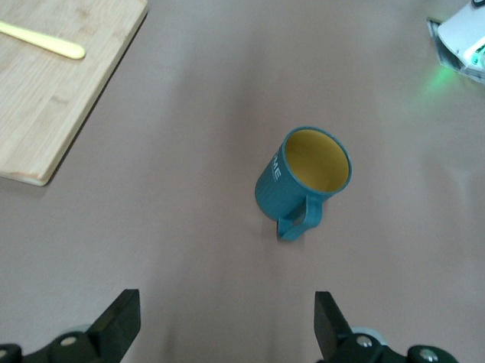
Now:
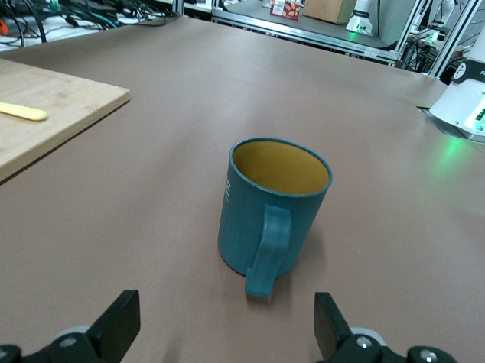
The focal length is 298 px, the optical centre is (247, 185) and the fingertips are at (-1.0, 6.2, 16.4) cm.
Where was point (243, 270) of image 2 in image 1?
[276, 218]
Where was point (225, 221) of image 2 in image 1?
[266, 187]
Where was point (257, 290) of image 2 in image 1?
[288, 238]
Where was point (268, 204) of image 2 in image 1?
[309, 196]
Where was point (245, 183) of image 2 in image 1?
[296, 181]
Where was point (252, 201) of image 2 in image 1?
[297, 191]
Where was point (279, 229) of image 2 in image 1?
[315, 214]
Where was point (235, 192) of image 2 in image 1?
[284, 181]
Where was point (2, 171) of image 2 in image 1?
[74, 129]
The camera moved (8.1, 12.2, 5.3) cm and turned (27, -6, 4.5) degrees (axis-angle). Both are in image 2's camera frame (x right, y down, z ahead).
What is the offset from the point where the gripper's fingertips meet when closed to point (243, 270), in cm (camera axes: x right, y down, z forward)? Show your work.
Match in image 1: (276, 218)
Lens distortion: small
With the camera's turn undone = (276, 218) rotated by (-27, 6, -4.5) degrees = (327, 379)
Disparity in y = 379 − 270 = 109 px
Pixels from centre = 379 − 185 = 194 px
Depth = (focal length × move down − pixels from centre × move ahead) / disparity = (298 × 12.2 − 194 × 5.3) / 109 = (3635.6 − 1028.2) / 109 = 2607.4 / 109 = 23.9 cm
Right of the camera = (x − centre x) × depth / focal length = (243 − 247) × 23.9 / 298 = -0.3 cm
Down from the camera = (y − centre y) × depth / focal length = (270 − 185) × 23.9 / 298 = 6.8 cm
Offset = (right, down, depth) − fingertips = (-0.3, 6.8, 23.9) − (-1.0, 6.2, 16.4) = (0.7, 0.6, 7.5) cm
Between the fingers? no
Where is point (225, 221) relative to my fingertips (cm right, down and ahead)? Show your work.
Match in image 1: (266, 187)
Lens distortion: small
With the camera's turn undone = (266, 187) rotated by (-27, 6, -4.5) degrees = (309, 337)
Disparity in y = 337 − 221 = 116 px
Pixels from centre = 337 − 185 = 152 px
Depth = (focal length × move down − pixels from centre × move ahead) / disparity = (298 × 12.2 − 152 × 5.3) / 116 = (3635.6 − 805.6) / 116 = 2830 / 116 = 24.4 cm
Right of the camera = (x − centre x) × depth / focal length = (225 − 247) × 24.4 / 298 = -1.8 cm
Down from the camera = (y − centre y) × depth / focal length = (221 − 185) × 24.4 / 298 = 2.9 cm
Offset = (right, down, depth) − fingertips = (-1.8, 2.9, 24.4) − (-1.0, 6.2, 16.4) = (-0.8, -3.3, 8.0) cm
Between the fingers? no
